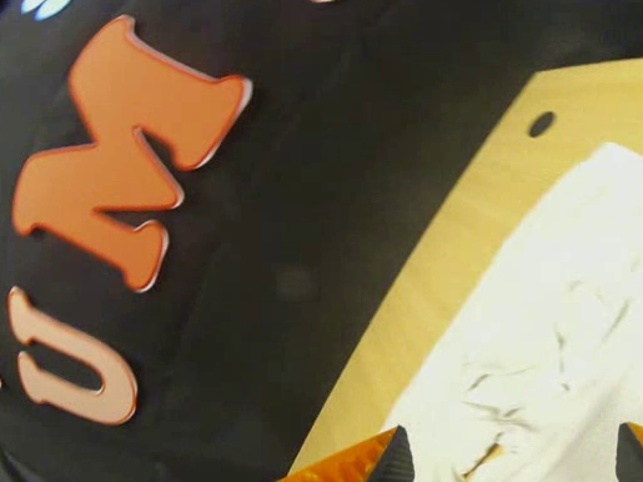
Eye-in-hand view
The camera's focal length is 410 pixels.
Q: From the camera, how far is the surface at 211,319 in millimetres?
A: about 652 millimetres
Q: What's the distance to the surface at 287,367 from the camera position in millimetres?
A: about 714 millimetres
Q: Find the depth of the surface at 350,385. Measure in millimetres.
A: about 690 millimetres
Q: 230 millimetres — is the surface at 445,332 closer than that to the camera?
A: no
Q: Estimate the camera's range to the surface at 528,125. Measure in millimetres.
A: about 557 millimetres
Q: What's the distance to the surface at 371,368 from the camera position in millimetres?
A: about 637 millimetres
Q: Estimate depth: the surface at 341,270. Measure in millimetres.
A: about 679 millimetres
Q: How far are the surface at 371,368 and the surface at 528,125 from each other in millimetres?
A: about 525 millimetres
